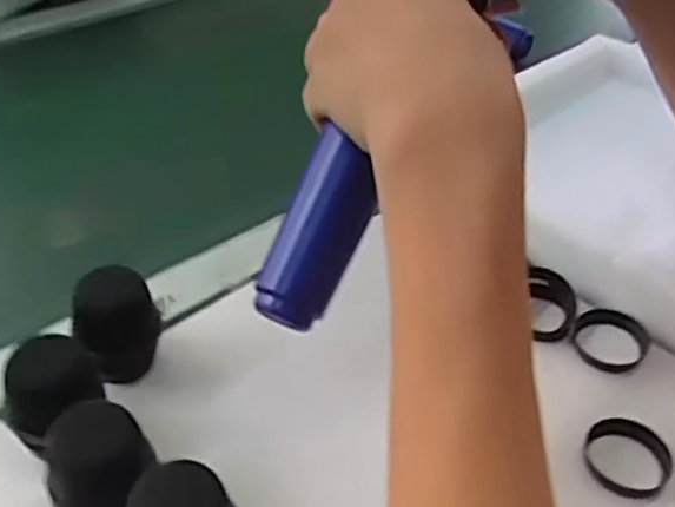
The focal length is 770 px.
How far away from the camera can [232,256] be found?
51.7 cm

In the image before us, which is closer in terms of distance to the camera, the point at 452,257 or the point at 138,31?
the point at 452,257

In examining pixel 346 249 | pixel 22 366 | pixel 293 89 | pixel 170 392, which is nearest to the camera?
pixel 346 249

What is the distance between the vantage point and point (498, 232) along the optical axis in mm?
250

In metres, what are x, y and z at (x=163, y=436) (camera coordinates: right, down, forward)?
(-0.093, 0.098, 0.409)

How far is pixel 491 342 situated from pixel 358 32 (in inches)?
5.13

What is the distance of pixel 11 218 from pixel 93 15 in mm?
248

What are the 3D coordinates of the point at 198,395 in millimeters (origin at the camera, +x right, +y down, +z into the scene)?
(-77, 79, 425)

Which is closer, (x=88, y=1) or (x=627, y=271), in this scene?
(x=627, y=271)

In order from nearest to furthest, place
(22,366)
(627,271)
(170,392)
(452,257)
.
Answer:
(452,257) → (22,366) → (170,392) → (627,271)

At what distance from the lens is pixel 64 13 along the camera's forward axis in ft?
2.681

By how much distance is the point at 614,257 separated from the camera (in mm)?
490

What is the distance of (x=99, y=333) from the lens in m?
0.391

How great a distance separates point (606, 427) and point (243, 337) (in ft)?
0.675

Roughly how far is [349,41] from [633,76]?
48.5 cm

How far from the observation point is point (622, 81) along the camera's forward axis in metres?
0.687

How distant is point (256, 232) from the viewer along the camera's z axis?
52.8 cm

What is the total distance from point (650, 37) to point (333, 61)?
0.189 metres

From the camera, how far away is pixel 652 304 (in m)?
0.471

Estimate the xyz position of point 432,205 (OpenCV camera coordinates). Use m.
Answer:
(0.031, -0.015, 0.249)

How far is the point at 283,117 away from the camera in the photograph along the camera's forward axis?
1.071 metres

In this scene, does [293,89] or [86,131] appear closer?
[86,131]

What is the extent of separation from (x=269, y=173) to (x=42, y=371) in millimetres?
779
